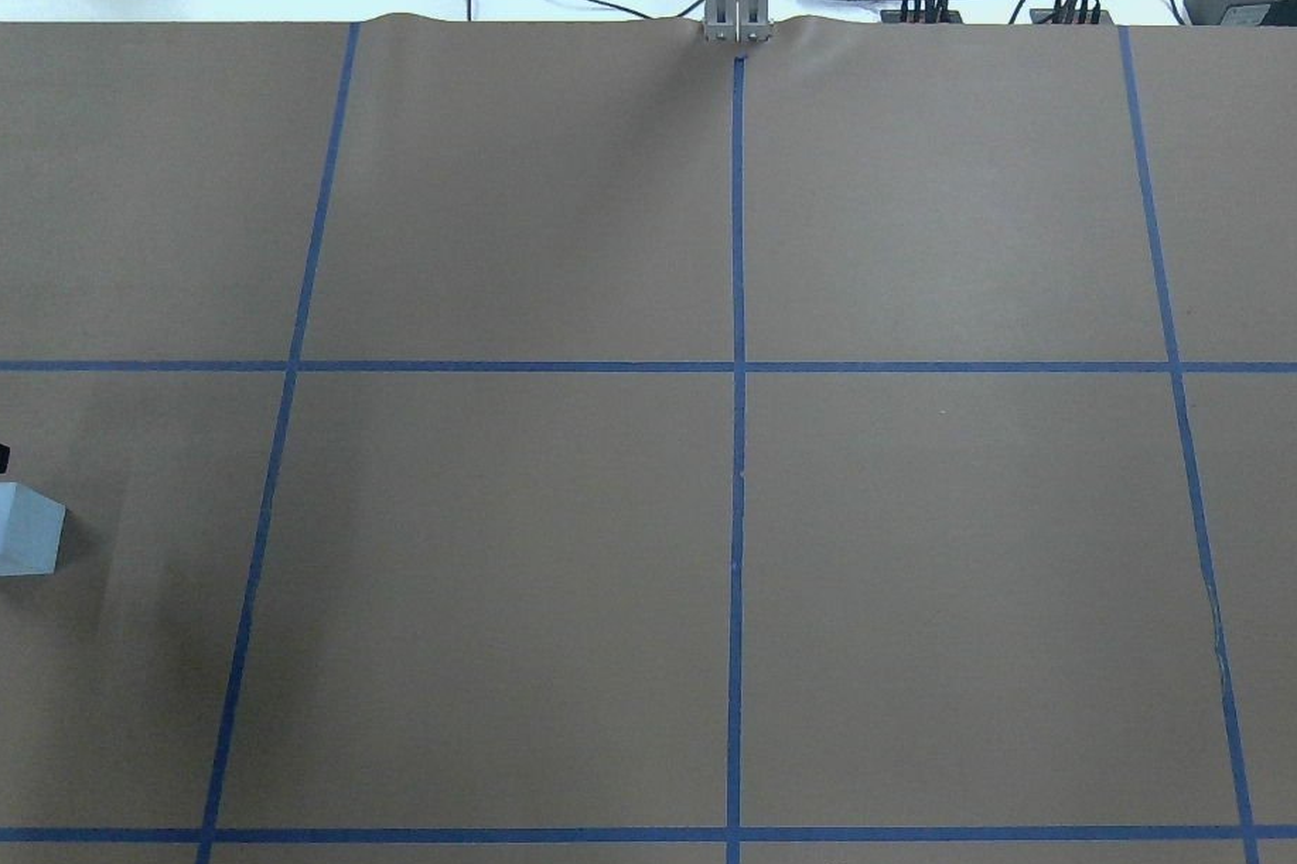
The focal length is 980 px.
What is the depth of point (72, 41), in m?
1.025
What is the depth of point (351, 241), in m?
0.940
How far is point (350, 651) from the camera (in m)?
0.803
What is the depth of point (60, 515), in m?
0.838
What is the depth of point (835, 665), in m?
0.804
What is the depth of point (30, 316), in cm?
90.8
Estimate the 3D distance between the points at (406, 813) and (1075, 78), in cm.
94.8
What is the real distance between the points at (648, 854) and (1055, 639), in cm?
37.2
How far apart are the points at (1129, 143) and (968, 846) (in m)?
0.699
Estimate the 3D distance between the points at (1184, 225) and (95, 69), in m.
1.122
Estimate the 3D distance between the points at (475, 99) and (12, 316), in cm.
47.6
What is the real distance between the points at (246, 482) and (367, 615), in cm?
16.7
